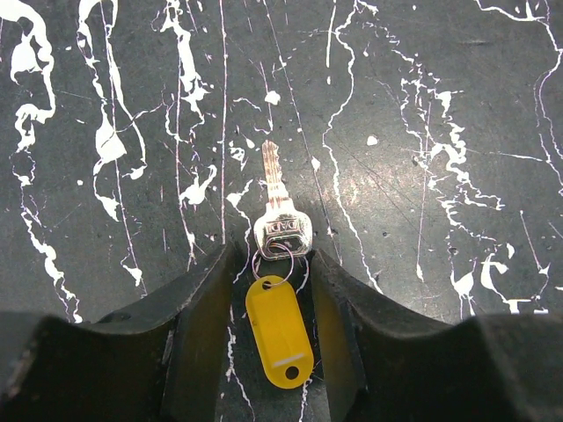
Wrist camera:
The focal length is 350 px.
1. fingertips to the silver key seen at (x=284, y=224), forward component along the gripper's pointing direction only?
0.5 inches
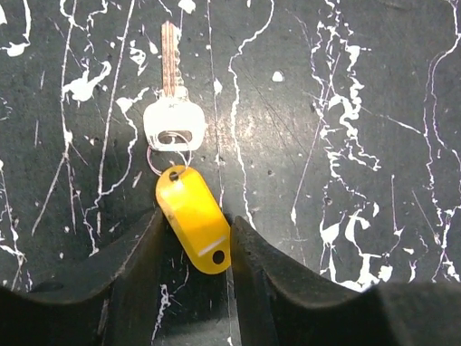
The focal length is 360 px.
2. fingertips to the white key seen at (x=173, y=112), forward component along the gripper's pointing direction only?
1.4 inches
